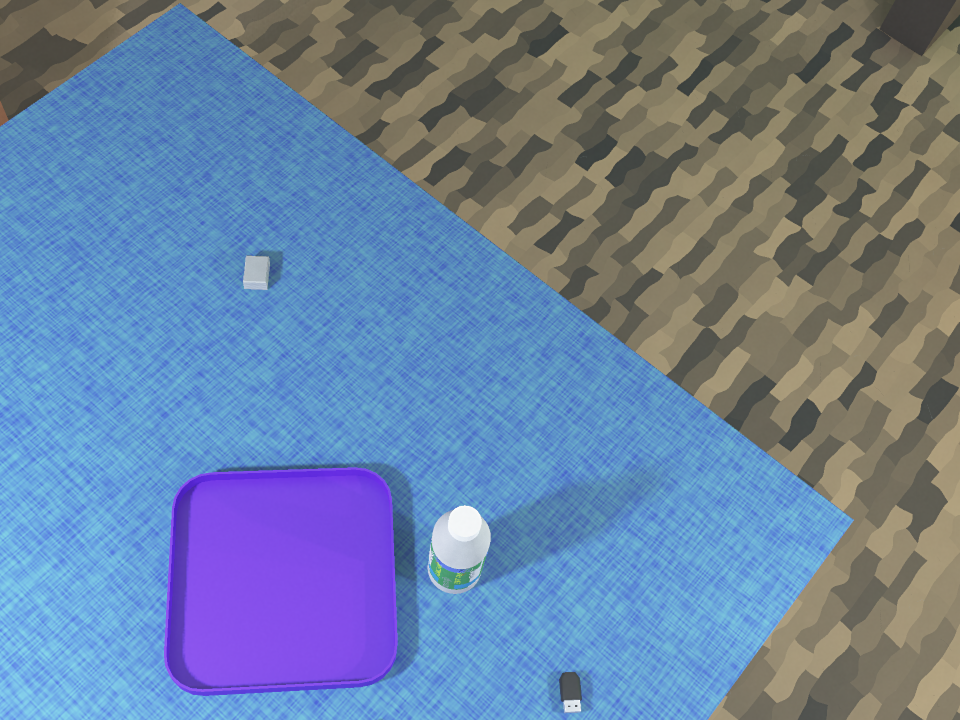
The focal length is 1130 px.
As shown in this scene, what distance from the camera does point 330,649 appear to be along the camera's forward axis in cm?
110.7

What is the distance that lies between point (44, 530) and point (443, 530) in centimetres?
41.3

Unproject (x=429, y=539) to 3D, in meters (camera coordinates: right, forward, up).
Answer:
(-0.052, 1.171, -0.186)

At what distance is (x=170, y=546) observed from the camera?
44.23 inches

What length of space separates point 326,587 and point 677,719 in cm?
37.0

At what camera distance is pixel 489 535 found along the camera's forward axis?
107.3 cm

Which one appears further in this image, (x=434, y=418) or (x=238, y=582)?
(x=434, y=418)

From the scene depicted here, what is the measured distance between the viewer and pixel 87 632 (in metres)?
1.097

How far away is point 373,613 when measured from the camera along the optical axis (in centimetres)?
112.7

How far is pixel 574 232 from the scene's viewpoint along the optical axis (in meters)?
2.398

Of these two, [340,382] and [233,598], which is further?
[340,382]

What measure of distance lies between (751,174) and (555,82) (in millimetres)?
490

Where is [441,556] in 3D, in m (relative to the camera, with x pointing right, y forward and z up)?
(-0.036, 1.063, -0.185)

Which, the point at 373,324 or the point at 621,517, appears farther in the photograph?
the point at 373,324

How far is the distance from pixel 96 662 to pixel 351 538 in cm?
27.0

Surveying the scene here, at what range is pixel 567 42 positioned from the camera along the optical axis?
104.17 inches

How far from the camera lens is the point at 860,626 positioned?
2.053 metres
